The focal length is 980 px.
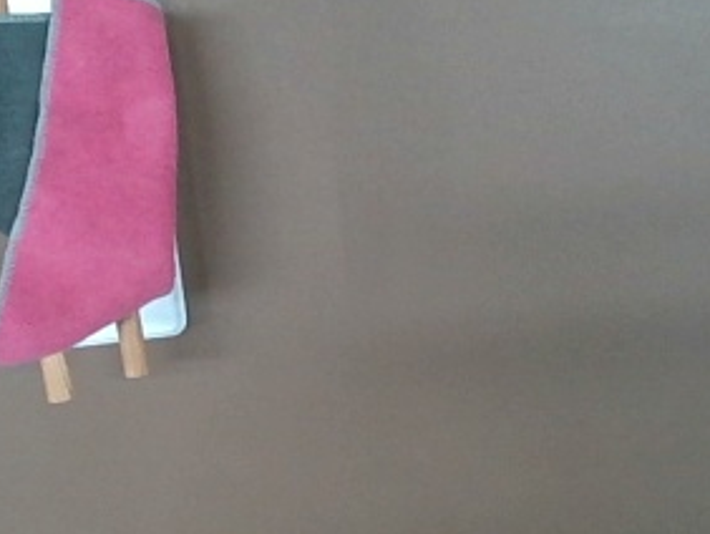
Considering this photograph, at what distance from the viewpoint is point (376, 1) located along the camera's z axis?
0.631m

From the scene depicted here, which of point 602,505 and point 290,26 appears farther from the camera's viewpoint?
point 602,505

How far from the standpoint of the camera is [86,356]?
651 millimetres

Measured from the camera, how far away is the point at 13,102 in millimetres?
492

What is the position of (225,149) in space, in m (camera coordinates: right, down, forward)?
(-0.086, -0.077, 0.637)

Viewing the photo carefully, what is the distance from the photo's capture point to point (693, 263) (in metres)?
0.684

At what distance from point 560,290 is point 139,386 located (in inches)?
11.47

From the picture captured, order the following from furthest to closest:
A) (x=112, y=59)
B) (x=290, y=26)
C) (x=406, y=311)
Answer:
(x=406, y=311) → (x=290, y=26) → (x=112, y=59)

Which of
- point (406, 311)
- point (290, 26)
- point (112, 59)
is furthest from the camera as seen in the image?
point (406, 311)

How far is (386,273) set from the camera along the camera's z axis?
0.663 metres

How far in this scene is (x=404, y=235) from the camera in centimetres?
66.0

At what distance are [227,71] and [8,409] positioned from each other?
10.83 inches

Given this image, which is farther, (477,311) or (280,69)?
(477,311)

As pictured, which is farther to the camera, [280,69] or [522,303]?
[522,303]

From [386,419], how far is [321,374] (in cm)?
5.6

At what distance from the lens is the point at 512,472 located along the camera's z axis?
69.7cm

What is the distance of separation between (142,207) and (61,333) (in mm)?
82

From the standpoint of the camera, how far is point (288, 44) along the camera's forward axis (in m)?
0.630

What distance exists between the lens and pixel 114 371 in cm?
65.5

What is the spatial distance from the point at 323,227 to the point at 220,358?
4.46 inches

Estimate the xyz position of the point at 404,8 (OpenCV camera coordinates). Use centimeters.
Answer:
(3.0, -16.5, 63.4)

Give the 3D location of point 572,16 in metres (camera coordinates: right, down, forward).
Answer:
(0.137, -0.160, 0.646)

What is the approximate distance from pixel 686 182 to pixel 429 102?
0.178 m
